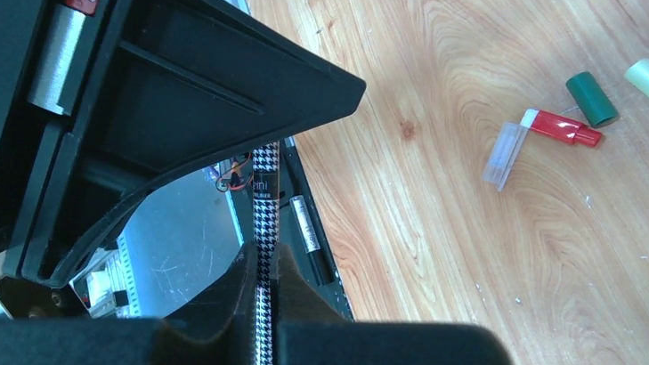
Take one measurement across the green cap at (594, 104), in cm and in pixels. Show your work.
True size ≈ 3.2 cm
Edge pixels: (575, 76), (608, 124)
Size in the image = sqrt((608 - 575)^2 + (124 - 76)^2) = 58 px
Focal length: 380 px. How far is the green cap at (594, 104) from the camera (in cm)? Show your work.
Distance = focal length * true size / size in the image = 380 * 3.2 / 58 = 21.0 cm
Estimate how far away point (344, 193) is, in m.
0.350
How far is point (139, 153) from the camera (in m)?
0.125
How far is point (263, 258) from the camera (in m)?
0.125
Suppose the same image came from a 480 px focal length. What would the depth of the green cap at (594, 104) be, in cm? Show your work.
Distance = focal length * true size / size in the image = 480 * 3.2 / 58 = 26.5 cm
